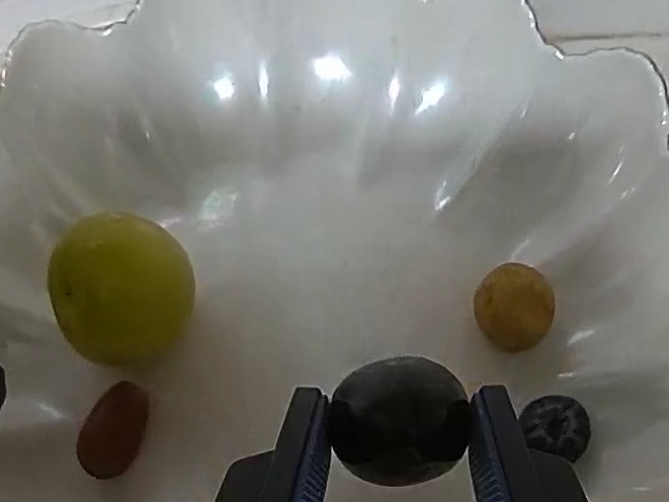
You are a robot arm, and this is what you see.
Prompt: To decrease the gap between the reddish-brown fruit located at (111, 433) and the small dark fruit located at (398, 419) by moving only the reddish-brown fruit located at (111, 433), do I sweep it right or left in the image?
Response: right

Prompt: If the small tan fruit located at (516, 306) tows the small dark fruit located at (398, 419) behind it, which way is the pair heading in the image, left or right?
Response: right

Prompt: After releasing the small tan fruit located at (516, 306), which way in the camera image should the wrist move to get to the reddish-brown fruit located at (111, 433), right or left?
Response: left

